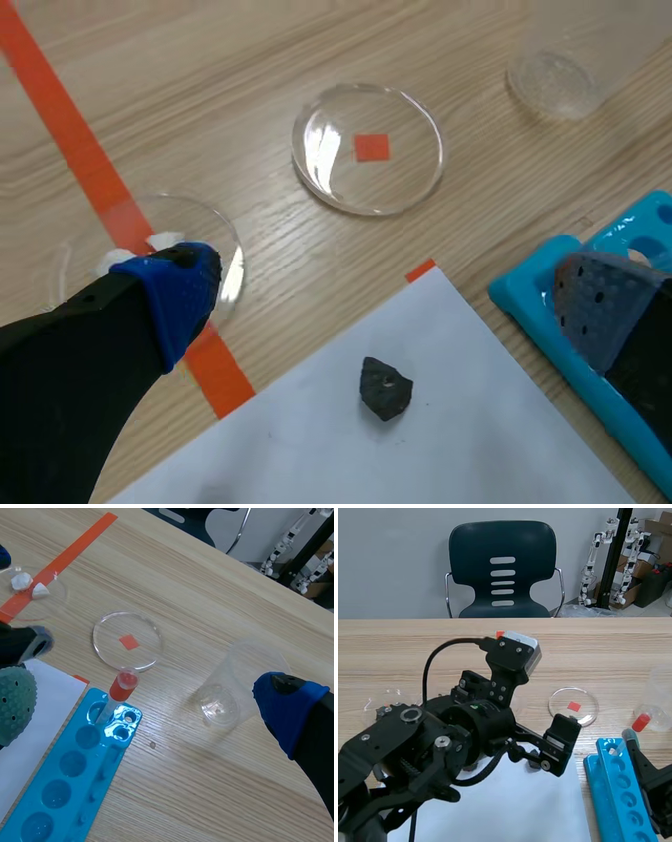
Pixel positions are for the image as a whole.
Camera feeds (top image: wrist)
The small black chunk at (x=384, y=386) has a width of 2.6 centimetres.
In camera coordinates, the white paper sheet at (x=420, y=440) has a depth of 19.2 centimetres.
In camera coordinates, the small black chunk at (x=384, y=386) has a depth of 18.3 centimetres.
